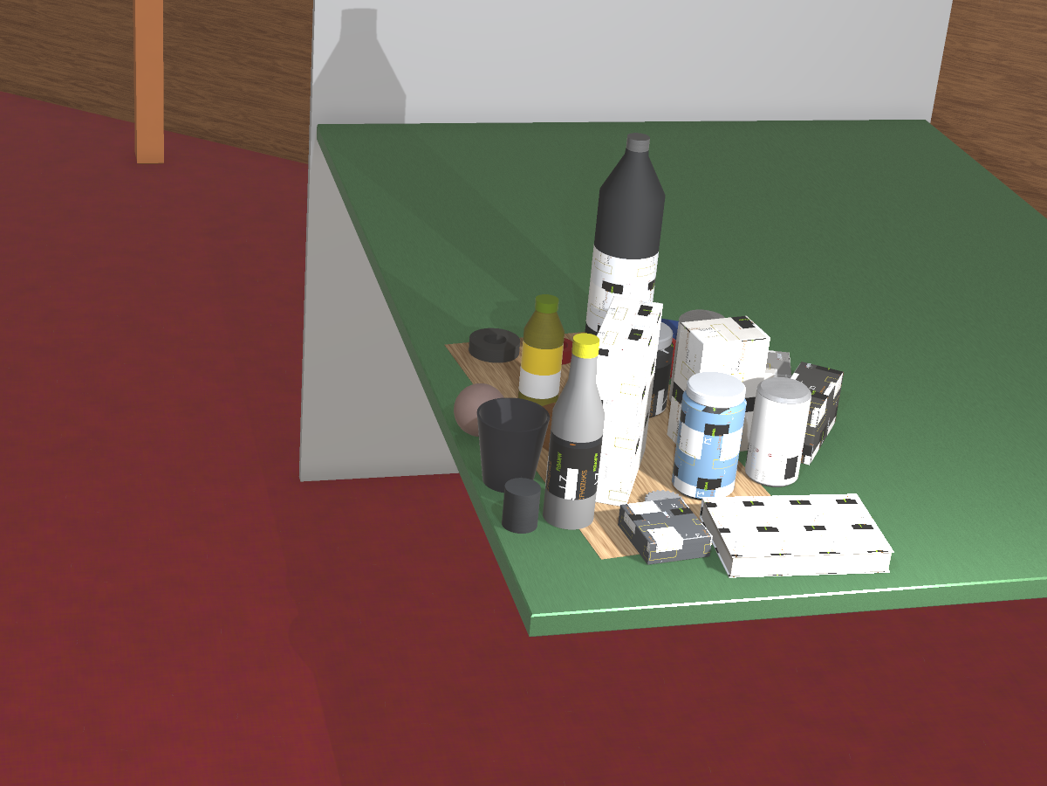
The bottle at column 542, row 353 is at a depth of 2.48 meters.
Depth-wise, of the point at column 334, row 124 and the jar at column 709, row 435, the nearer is the jar at column 709, row 435.
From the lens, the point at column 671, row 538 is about 2.20 meters away.
